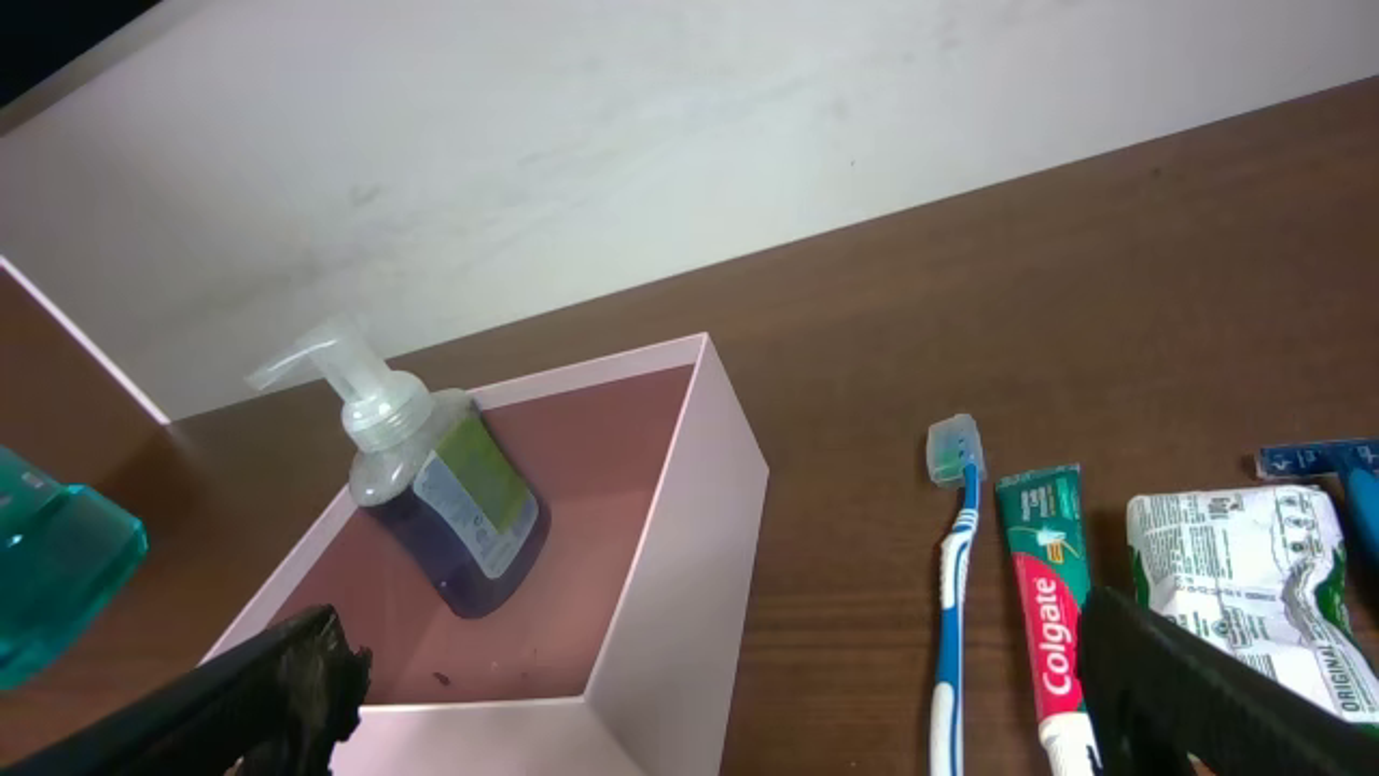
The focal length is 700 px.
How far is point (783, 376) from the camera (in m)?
0.457
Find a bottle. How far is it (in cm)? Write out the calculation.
Pixel: (438, 486)
Edges: (310, 332), (524, 577)
Size in pixels = √((524 − 310)² + (577 − 332)²) = 325 px
Real size ≈ 17.0 cm
Distance from the camera = focal length × real size / size in pixels = 700 × 17.0 / 325 = 36.6 cm
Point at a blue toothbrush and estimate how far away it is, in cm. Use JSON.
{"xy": [955, 460], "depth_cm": 32.0}
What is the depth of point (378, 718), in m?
0.222
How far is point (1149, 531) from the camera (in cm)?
23.6
